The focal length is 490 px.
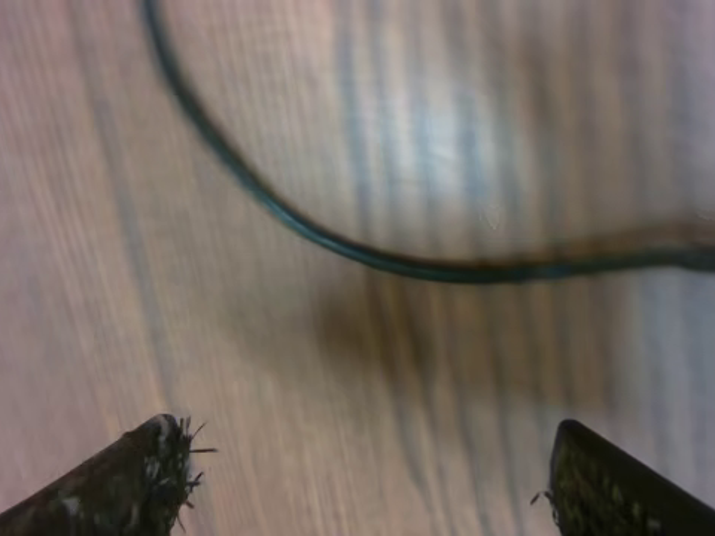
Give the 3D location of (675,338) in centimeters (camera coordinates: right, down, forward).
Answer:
(8.7, 1.9, 12.8)

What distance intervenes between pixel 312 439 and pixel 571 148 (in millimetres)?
127

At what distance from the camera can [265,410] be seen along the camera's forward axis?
0.573 ft

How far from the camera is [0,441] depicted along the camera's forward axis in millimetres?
222

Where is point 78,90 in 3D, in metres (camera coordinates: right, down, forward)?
(-0.094, -0.060, 0.165)

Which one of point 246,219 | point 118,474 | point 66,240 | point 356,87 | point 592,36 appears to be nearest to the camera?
point 118,474

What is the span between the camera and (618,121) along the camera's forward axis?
0.394 ft

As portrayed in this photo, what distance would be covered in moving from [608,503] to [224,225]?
0.13m

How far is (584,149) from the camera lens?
4.88 inches

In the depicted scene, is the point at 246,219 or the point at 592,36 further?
the point at 246,219

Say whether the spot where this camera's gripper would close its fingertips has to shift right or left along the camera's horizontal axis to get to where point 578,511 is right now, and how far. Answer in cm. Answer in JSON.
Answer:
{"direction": "right", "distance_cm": 3.5}

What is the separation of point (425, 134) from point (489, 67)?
24 mm

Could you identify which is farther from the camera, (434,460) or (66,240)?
(66,240)

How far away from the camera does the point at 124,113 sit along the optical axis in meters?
0.16

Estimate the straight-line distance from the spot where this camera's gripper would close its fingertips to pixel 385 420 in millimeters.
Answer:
69

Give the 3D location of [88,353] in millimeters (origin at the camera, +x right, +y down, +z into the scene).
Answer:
(-106, 34, 193)

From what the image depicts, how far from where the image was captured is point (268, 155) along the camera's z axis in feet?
0.49

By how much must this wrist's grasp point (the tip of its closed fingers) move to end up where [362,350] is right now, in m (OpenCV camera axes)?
(-0.002, -0.008, 0.062)

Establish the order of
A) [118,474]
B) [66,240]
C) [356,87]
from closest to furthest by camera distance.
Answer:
[118,474], [356,87], [66,240]

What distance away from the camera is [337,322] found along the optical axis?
15.7 centimetres

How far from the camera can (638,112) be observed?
0.388ft

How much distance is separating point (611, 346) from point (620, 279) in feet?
0.07

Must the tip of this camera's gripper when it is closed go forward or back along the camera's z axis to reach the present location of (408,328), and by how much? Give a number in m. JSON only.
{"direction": "forward", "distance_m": 0.056}

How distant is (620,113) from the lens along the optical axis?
0.392 ft

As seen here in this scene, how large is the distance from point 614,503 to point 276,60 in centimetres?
13.5

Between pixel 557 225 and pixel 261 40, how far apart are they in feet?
0.33
